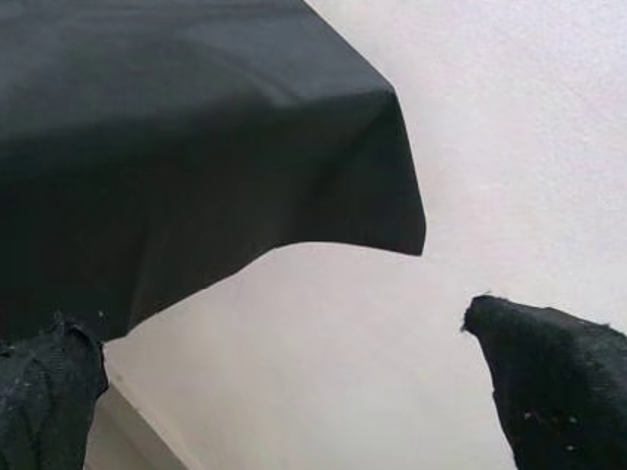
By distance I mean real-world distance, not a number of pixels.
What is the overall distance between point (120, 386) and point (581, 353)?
881 millimetres

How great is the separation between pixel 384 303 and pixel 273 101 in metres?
0.286

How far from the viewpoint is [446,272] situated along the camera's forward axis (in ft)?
1.685

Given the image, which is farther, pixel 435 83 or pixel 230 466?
pixel 230 466

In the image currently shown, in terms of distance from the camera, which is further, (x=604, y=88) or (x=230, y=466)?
(x=230, y=466)

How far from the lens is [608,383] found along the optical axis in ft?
0.250

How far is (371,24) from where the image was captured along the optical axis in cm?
47.0

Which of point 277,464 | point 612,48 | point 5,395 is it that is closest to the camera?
point 5,395

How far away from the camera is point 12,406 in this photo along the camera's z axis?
0.069 meters

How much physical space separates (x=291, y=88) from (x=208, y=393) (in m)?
0.537

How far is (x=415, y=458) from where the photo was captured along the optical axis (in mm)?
623

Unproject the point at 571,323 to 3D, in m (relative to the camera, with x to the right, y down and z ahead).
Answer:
(0.036, 0.013, 0.088)

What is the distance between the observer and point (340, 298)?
58.5 centimetres

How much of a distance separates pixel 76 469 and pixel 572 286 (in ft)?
1.471

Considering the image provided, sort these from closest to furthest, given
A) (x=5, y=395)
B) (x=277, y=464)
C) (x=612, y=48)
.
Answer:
(x=5, y=395) < (x=612, y=48) < (x=277, y=464)

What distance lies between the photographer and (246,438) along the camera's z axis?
30.47 inches

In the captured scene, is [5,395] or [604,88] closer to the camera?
[5,395]

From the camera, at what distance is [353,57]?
40.2 centimetres

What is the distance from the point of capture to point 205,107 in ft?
0.929

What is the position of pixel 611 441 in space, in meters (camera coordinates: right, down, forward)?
(0.035, 0.025, 0.074)

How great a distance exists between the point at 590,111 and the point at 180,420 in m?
0.644

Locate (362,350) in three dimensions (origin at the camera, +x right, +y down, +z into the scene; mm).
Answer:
(47, 115, 600)

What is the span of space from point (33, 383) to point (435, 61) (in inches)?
16.93
